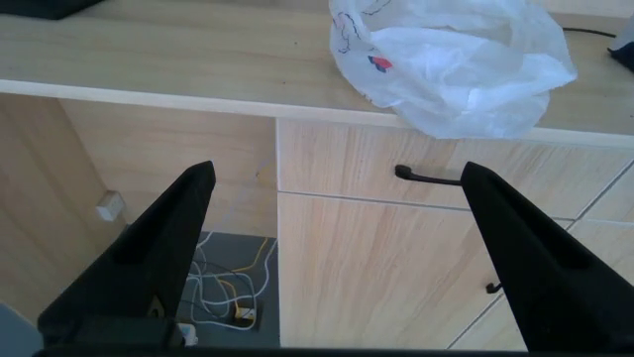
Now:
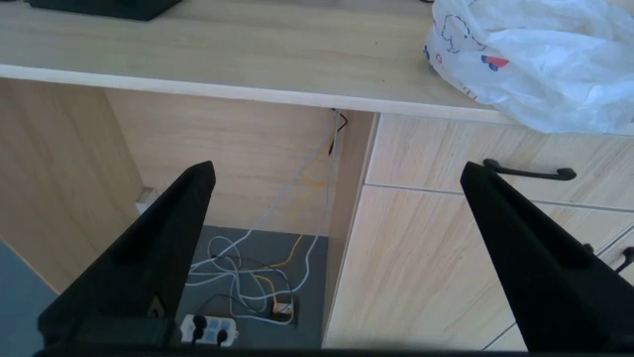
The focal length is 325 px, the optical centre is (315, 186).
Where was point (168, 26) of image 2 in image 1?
[79, 27]
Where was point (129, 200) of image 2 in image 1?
[88, 205]
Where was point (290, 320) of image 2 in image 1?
[252, 326]
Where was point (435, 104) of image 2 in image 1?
[331, 108]
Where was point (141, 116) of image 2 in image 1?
[92, 118]
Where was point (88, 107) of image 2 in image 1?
[33, 109]
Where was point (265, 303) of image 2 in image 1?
[228, 309]
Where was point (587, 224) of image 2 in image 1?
hidden
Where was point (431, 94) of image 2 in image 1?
[331, 97]
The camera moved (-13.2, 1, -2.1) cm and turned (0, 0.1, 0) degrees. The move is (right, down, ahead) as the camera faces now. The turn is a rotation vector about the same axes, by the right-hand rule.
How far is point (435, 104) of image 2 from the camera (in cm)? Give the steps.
In image 1: (331, 108)
Lens distortion: small
Without the rotation = (331, 108) rotated by (0, -0.1, 0) degrees = (330, 108)
Disparity in x = 330 − 435 = -105 px
Pixels from centre = 330 − 315 = 15 px
Depth = (focal length × move right − pixels from centre × move ahead) ÷ disparity = (325 × (-13.2) − 15 × (-2.1)) ÷ (-105) = (-4290 − (-31.5)) ÷ (-105) = -4258.5 ÷ (-105) = 40.6 cm
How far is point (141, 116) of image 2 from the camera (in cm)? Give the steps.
In image 1: (92, 118)
Lens distortion: small
Without the rotation = (92, 118) rotated by (0, -0.1, 0) degrees = (91, 118)
Disparity in x = 91 − 141 = -50 px
Pixels from centre = 91 − 315 = -224 px
Depth = (focal length × move right − pixels from centre × move ahead) ÷ disparity = (325 × (-13.2) − (-224) × (-2.1)) ÷ (-50) = (-4290 − 470.4) ÷ (-50) = -4760.4 ÷ (-50) = 95.2 cm
